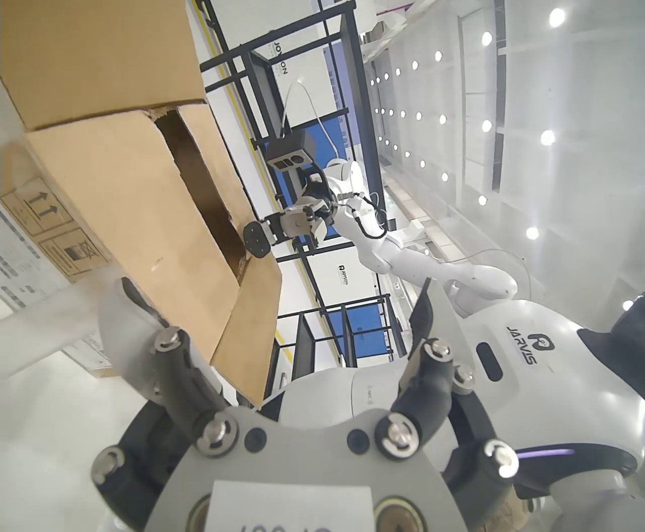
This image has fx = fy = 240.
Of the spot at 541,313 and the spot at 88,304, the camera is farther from the spot at 541,313.
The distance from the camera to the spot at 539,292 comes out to 4127 millimeters.
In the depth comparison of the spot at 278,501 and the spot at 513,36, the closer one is the spot at 278,501.
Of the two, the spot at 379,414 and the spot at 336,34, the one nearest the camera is the spot at 379,414.
